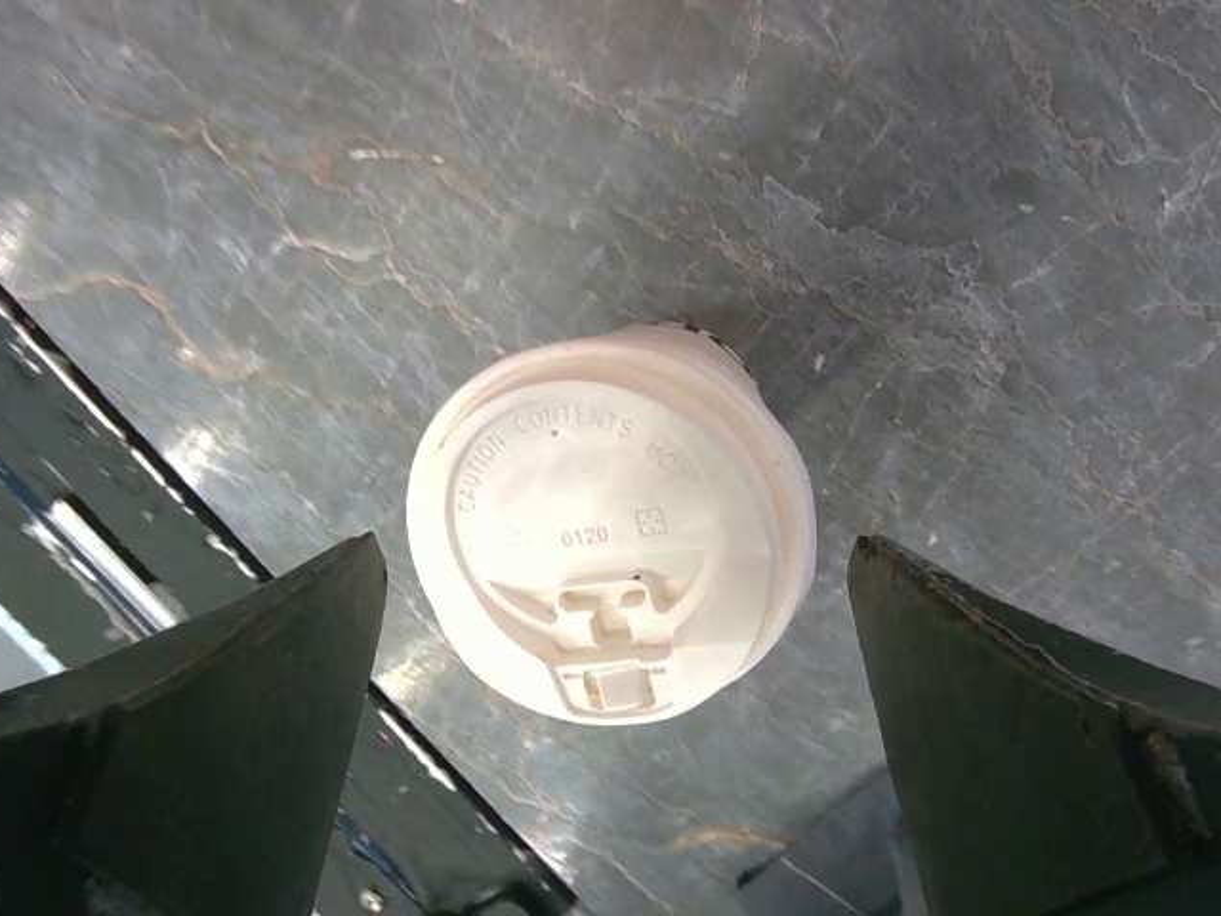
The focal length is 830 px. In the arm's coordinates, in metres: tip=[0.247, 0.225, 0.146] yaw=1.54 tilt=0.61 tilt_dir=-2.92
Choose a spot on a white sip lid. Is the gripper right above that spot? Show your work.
White sip lid: at (613, 535)
Going straight down, the gripper lands at: (632, 515)
Offset right in the image ≈ -0.004 m
Offset up in the image ≈ -0.005 m
Image right, in the arm's axes = (cos(yaw), sin(yaw)) = (cos(1.54), sin(1.54)) = (0.031, 1.000)
Image up, in the arm's axes = (-sin(yaw), cos(yaw)) = (-1.000, 0.031)
Move = offset right × image right + offset up × image up = -0.004 × (0.031, 1.000) + (-0.005) × (-1.000, 0.031) = (0.005, -0.004) m
Target = tip + move = (0.247, 0.225) + (0.005, -0.004) = (0.252, 0.221) m
Length of the move = √(0.005² + (-0.004)²) = 0.006 m
Lined up (within 0.02 m)? 0.006 < 0.02, so yes
